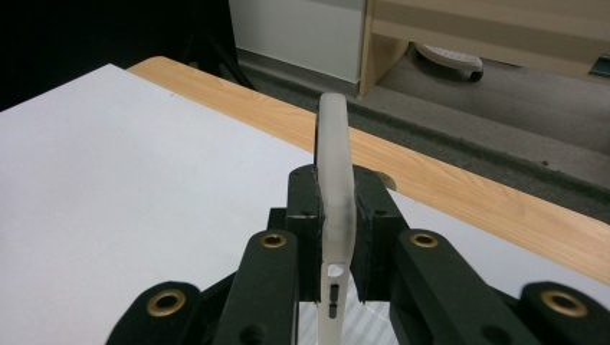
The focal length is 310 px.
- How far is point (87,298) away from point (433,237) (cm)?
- Somewhere around 31.7 cm.
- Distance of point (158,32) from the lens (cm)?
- Looks like 135.4 cm.
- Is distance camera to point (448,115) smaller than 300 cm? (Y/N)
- Y.
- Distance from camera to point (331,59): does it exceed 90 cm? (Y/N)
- Y.
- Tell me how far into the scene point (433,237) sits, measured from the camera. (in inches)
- Looks like 2.8 in.
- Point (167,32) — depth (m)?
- 1.388 m, roughly.
